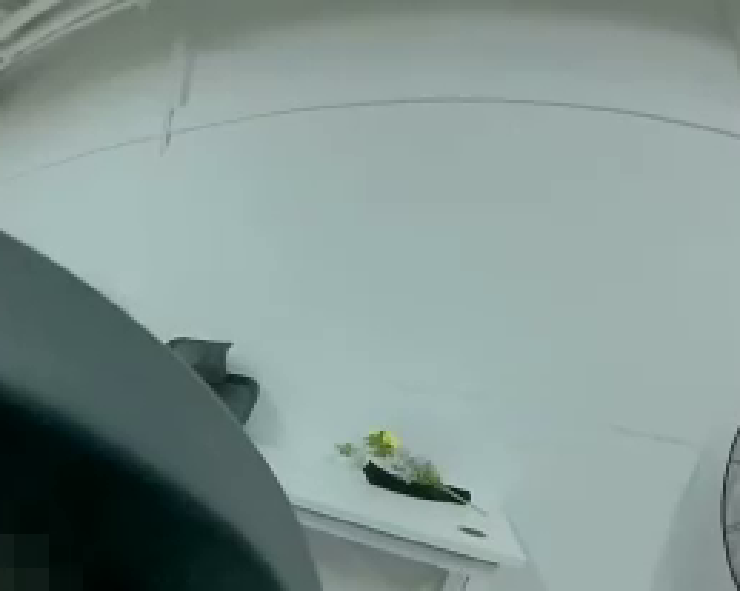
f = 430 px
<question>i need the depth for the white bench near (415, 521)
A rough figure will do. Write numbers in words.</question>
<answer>four feet</answer>
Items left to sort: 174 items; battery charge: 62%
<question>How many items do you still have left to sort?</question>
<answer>I have 174 items left to sort.</answer>
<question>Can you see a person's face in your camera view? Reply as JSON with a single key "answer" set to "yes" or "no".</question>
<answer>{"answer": "no"}</answer>
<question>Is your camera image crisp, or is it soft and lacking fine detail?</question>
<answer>The image is soft and lacks fine detail.</answer>
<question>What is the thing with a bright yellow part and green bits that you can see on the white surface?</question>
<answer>It looks like a sprig of flowers with a yellow bloom and greenery.</answer>
